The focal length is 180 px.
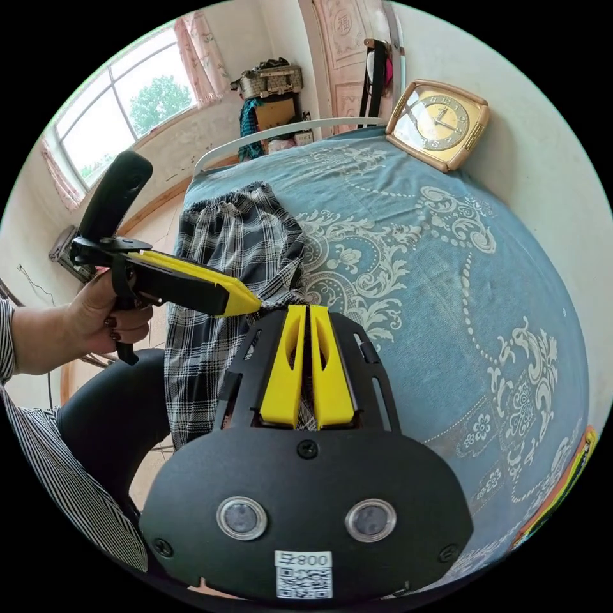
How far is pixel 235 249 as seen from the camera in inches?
9.37

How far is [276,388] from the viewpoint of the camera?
0.220 feet

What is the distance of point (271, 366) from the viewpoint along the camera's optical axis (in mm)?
75

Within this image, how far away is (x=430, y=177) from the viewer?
299 mm

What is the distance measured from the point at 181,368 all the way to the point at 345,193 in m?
0.38

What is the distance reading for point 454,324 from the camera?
0.554 ft

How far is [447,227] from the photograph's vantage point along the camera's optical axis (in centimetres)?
23.0

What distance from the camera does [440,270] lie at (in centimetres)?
20.0

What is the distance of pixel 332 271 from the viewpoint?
0.22m

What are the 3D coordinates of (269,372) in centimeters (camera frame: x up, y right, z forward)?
(-2.6, -1.7, 7.3)

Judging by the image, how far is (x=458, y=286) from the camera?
0.613 feet

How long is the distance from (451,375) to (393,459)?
168 millimetres

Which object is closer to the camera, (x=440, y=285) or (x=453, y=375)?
(x=453, y=375)

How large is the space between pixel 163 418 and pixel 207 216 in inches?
13.16

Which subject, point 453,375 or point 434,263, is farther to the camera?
point 434,263

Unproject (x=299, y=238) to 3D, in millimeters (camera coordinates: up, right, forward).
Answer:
(96, -13, 224)

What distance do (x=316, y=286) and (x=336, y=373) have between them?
5.91 inches

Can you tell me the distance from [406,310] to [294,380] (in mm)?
167

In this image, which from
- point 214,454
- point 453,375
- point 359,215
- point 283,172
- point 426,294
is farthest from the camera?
point 283,172

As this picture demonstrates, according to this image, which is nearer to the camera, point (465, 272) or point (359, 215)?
point (465, 272)

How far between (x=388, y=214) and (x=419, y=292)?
0.15 m

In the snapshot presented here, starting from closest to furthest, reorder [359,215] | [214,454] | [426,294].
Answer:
1. [214,454]
2. [426,294]
3. [359,215]

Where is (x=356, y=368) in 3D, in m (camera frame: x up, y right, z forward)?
(-0.025, 0.021, 0.076)
